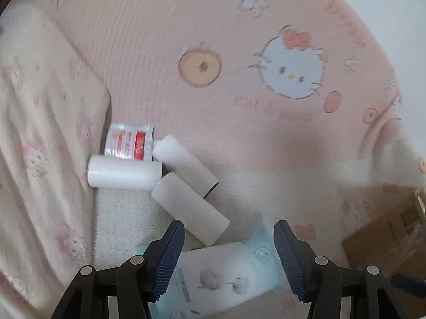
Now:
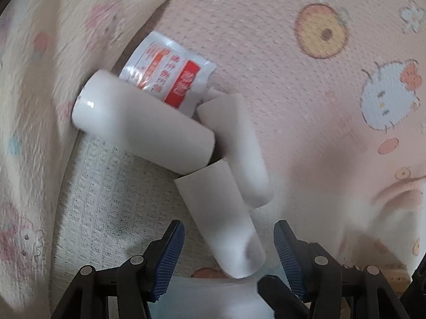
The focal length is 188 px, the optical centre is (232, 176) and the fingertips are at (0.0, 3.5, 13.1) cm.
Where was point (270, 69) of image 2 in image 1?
[184, 110]
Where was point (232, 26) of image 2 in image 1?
[149, 99]
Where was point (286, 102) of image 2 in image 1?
[209, 123]
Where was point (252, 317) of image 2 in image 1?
[236, 268]
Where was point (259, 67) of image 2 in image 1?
[177, 114]
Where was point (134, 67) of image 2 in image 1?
[110, 148]
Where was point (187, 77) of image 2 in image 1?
[140, 141]
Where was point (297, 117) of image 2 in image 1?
[225, 128]
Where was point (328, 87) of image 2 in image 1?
[233, 95]
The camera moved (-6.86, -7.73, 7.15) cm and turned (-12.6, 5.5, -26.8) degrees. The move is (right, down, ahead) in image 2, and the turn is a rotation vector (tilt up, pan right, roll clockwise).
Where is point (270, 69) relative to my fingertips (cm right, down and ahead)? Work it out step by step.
Same point in image 1: (184, 110)
Lens distortion: too large to triangulate
Depth: about 16.5 cm
Right of the camera: about 3.9 cm
Down from the camera: about -10.9 cm
Offset = (right, down, depth) - fingertips = (3.9, -10.9, 16.5) - (0.0, 3.5, 13.1) = (3.9, -14.4, 3.4) cm
Between the fingers? no
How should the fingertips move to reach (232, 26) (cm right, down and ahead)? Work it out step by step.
Same point in image 1: (149, 99)
Lens distortion: too large to triangulate
Depth: about 12.8 cm
Right of the camera: about 0.0 cm
Down from the camera: about -13.6 cm
Offset = (right, down, depth) - fingertips = (0.0, -13.6, 12.8) - (0.0, 3.5, 13.1) = (0.0, -17.1, -0.3) cm
Between the fingers? no
